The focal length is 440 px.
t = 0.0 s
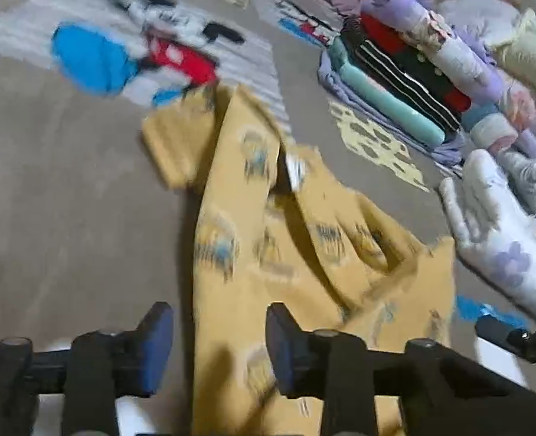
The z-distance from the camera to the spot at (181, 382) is 0.185m.
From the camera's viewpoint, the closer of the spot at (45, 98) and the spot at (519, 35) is the spot at (45, 98).
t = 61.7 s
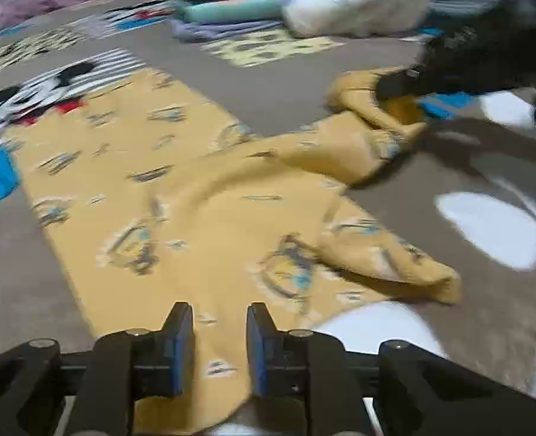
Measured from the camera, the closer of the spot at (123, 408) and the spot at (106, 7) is the spot at (123, 408).
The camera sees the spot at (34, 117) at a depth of 0.384m.
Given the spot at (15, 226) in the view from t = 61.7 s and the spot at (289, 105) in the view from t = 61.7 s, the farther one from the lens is the spot at (289, 105) in the view from t = 61.7 s.
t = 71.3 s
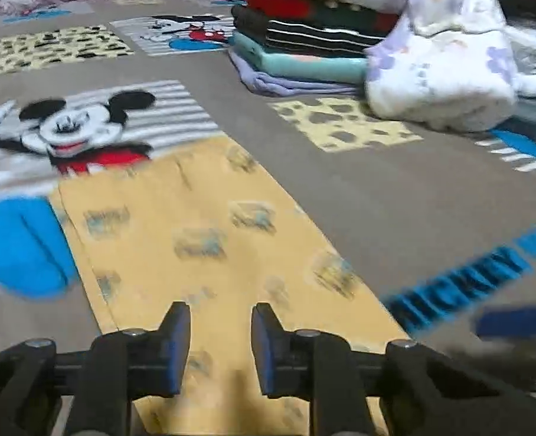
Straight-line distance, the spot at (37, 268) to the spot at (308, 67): 0.413m.
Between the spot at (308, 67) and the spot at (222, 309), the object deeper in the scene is the spot at (308, 67).
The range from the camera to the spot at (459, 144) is 0.487m.
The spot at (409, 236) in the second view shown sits 0.222m from the camera.
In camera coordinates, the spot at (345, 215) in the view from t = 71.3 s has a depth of 0.338m.
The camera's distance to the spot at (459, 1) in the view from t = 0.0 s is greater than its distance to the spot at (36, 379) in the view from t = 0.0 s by 1.225m.
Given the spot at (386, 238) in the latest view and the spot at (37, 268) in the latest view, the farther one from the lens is the spot at (386, 238) in the latest view.
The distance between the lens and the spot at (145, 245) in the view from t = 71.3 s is 0.269m.
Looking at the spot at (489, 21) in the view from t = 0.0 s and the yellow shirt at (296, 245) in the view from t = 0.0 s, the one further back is the spot at (489, 21) in the view from t = 0.0 s.
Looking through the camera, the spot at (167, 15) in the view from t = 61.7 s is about 0.741m away.
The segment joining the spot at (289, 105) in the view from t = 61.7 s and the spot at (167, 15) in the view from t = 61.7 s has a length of 0.517m.
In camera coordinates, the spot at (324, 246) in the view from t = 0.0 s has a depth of 0.277m.
